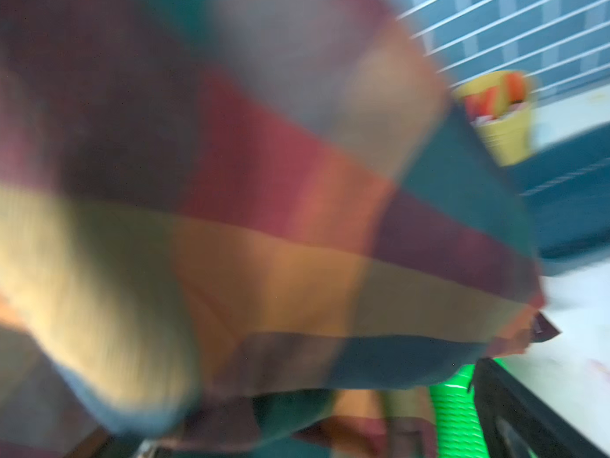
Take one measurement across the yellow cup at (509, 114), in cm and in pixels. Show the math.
Physical size: about 13.8 cm
Opposite edges: (486, 74), (531, 151)
Apparent size = sqrt((531 - 486)^2 + (151 - 74)^2) = 89 px
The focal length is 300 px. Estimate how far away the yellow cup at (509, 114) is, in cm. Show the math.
Distance = focal length * physical size / apparent size = 300 * 13.8 / 89 = 46.5 cm
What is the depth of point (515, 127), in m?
0.436
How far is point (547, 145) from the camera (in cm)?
54.6
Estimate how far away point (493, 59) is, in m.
0.578
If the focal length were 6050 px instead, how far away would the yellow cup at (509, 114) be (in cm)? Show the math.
Distance = focal length * physical size / apparent size = 6050 * 13.8 / 89 = 938.1 cm
